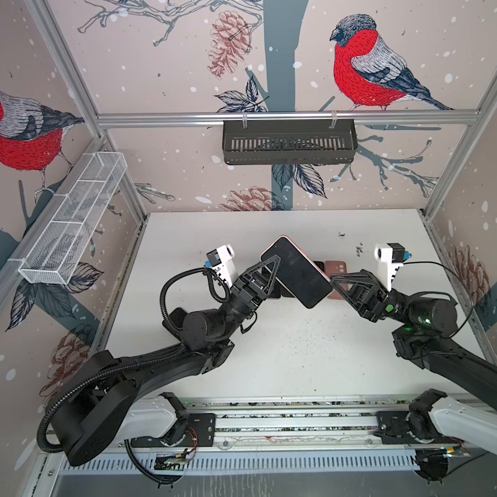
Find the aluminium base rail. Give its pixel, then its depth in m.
(244, 426), 0.755 m
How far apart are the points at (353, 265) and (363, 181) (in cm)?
34.7
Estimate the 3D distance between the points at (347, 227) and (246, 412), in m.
0.758
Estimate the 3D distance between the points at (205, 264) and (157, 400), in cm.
29.7
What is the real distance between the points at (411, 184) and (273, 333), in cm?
80.4
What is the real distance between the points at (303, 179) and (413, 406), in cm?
82.3
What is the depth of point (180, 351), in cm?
55.0
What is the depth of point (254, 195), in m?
1.244
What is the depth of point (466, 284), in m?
1.053
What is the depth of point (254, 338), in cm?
89.7
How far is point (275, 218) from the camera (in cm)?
128.6
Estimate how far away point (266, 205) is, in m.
1.270
